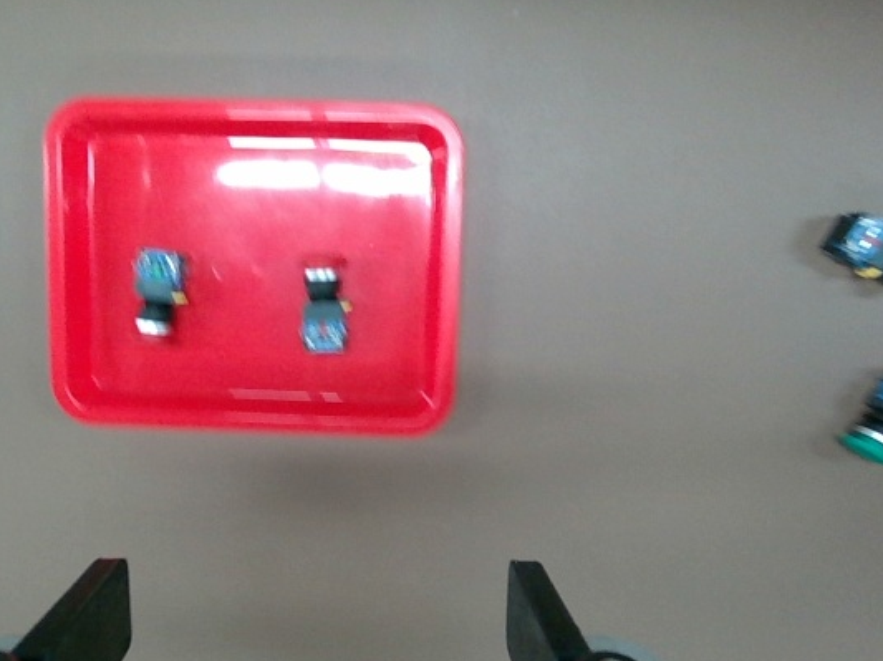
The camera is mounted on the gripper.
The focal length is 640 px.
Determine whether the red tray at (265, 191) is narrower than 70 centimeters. Yes.
